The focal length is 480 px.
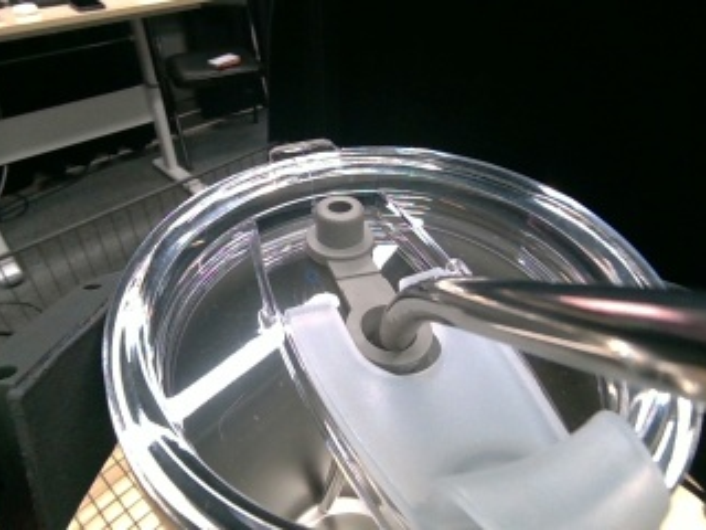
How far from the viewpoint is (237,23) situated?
2056mm

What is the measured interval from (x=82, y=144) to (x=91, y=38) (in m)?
0.51

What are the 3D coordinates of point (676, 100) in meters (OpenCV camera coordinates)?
(0.520, -0.265, 0.788)

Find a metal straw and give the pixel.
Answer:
(572, 325)

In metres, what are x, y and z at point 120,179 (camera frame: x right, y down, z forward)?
(-1.014, -0.369, 2.037)

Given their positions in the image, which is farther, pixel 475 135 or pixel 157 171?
pixel 157 171

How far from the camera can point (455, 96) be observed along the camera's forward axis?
114.7cm

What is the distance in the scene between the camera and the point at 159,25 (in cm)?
198.0

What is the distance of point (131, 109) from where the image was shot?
186.5 centimetres

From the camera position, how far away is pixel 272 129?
5.154 ft

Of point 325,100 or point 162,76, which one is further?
point 162,76

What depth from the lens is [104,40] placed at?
1729 mm

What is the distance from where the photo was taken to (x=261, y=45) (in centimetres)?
203.2

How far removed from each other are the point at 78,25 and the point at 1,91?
612mm

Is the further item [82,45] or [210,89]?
[210,89]

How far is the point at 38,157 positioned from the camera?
1937mm

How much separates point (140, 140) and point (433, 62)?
5.228ft

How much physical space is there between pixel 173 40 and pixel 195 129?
0.44 m
